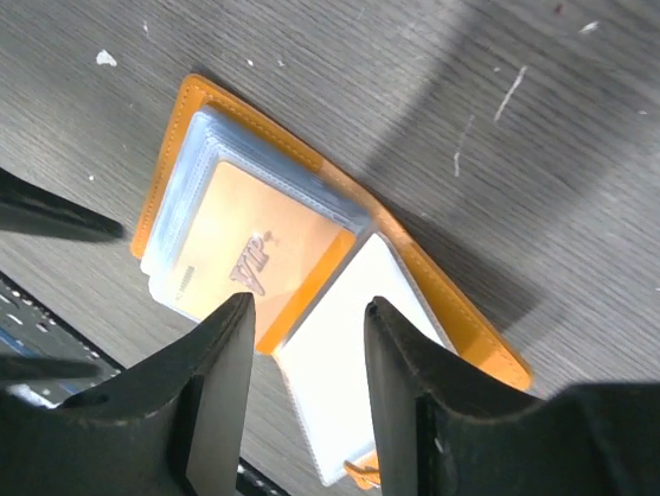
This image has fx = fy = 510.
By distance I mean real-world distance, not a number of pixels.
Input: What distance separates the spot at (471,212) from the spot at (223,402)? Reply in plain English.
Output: That's roughly 10.6 cm.
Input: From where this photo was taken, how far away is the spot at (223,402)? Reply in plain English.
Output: The camera is 9.9 cm from the spot at (223,402).
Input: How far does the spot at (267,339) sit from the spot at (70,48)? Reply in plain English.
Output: Roughly 14.6 cm.
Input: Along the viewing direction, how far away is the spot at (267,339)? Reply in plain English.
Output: That's 22.4 cm.
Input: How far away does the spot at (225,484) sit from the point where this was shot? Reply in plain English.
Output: 10.2 cm, roughly.
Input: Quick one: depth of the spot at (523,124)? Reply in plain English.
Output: 14.8 cm or so.
